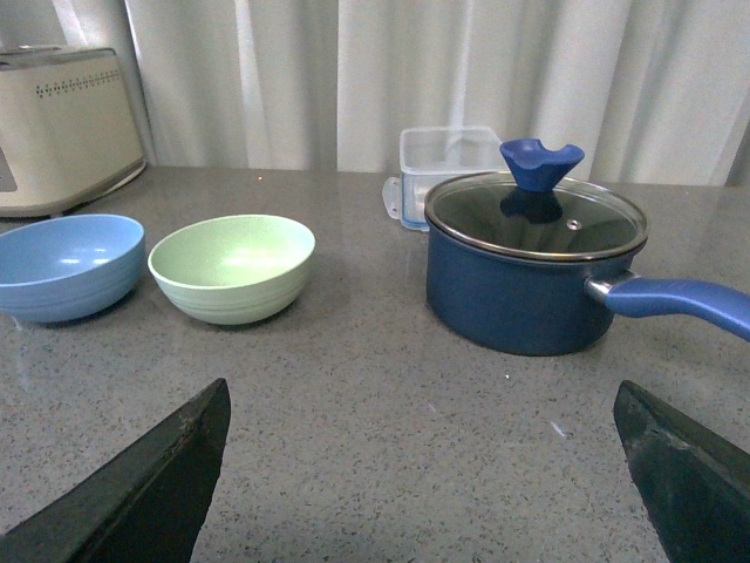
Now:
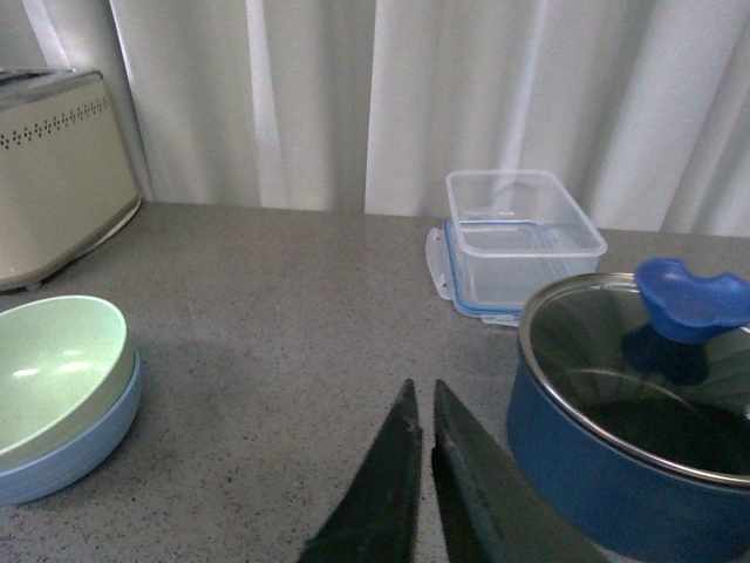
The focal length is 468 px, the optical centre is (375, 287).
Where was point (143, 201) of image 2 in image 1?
[147, 164]
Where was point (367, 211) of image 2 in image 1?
[338, 170]
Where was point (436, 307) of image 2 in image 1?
[386, 226]
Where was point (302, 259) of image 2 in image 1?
[281, 200]
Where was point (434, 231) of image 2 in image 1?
[391, 179]
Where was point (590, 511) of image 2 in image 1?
[471, 314]
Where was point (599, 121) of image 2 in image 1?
[530, 85]
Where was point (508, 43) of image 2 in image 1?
[448, 20]
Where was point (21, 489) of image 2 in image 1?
[60, 303]
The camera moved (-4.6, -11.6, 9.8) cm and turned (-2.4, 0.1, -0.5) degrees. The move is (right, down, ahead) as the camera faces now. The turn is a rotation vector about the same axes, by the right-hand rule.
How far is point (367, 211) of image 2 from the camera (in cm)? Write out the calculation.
Same point in image 1: (338, 170)
Lens distortion: small
With the camera's turn undone = (338, 170) rotated by (2.4, -0.1, 0.5) degrees = (338, 149)
Parallax in y = 149 − 211 = -62 px
Pixels from centre = 149 − 287 = -138 px
Depth = (focal length × move down − pixels from centre × move ahead) ÷ parallax = (468 × (-11.6) − (-138) × 9.8) ÷ (-62) = (-5428.8 − (-1352.4)) ÷ (-62) = -4076.4 ÷ (-62) = 65.7 cm
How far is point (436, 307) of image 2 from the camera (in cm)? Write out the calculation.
Same point in image 1: (386, 226)
Lens distortion: small
With the camera's turn undone = (386, 226) rotated by (2.4, -0.1, 0.5) degrees = (386, 206)
Parallax in y = 206 − 307 = -101 px
Pixels from centre = 206 − 287 = -81 px
Depth = (focal length × move down − pixels from centre × move ahead) ÷ parallax = (468 × (-11.6) − (-81) × 9.8) ÷ (-101) = (-5428.8 − (-793.8)) ÷ (-101) = -4635 ÷ (-101) = 45.9 cm
